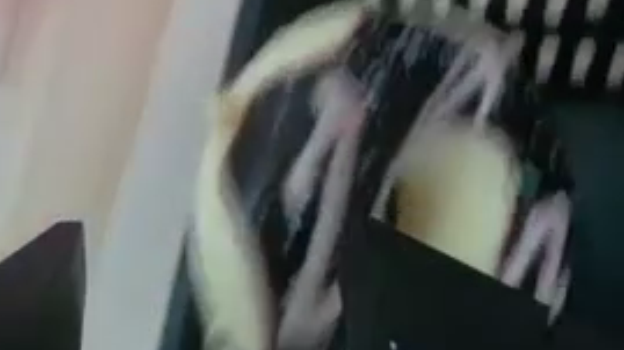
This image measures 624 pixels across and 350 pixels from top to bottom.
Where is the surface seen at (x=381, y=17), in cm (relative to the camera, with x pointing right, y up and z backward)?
(1.2, 2.9, -14.0)

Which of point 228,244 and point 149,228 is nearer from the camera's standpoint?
point 228,244

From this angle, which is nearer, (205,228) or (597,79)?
(205,228)

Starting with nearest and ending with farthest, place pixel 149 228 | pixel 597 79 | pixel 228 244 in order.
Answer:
1. pixel 228 244
2. pixel 597 79
3. pixel 149 228

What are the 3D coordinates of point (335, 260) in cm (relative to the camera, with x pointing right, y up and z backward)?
(0.3, -1.4, -12.9)

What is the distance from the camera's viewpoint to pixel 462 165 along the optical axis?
142 mm

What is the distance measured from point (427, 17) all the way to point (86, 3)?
12.2 centimetres

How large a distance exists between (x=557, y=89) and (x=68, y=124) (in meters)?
0.132

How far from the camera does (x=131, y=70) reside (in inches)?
8.52

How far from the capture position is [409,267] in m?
0.092

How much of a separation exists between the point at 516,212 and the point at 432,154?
0.061 ft

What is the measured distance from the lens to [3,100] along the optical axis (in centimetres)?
22.4

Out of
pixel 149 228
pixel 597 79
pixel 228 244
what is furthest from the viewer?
pixel 149 228

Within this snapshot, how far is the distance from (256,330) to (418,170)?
0.040 meters

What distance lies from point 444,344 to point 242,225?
50 millimetres

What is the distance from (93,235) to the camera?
0.209 metres

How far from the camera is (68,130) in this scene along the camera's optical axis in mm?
217

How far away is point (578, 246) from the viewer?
180 mm

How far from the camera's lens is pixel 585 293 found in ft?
0.584

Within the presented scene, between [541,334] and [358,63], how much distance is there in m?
0.068

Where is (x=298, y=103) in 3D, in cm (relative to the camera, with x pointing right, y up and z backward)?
(-0.3, 1.2, -12.9)

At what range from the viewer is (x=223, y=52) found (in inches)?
8.29

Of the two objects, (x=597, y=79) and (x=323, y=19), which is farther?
(x=597, y=79)
